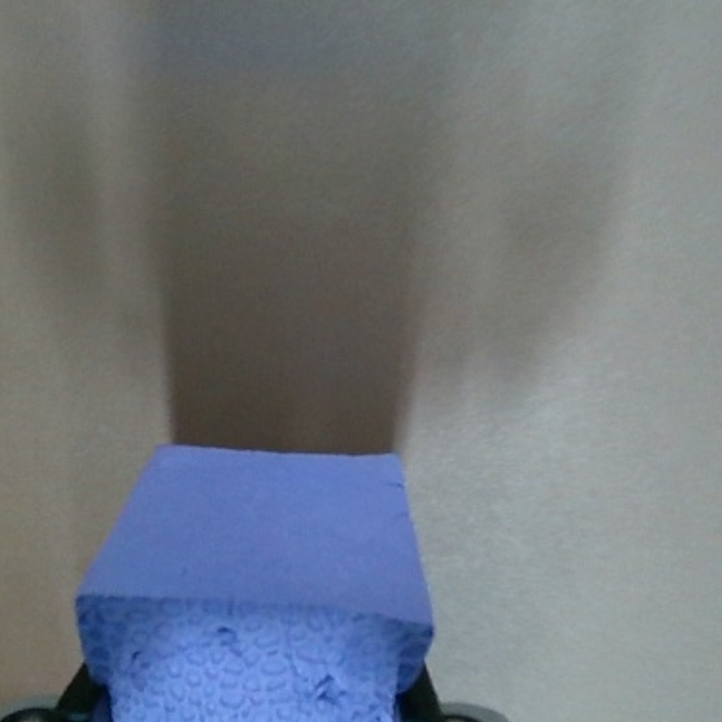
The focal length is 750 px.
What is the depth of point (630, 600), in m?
0.20
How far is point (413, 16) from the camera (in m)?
0.16
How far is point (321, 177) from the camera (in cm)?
17.7
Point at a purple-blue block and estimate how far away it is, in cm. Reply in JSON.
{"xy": [252, 605], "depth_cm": 12.0}
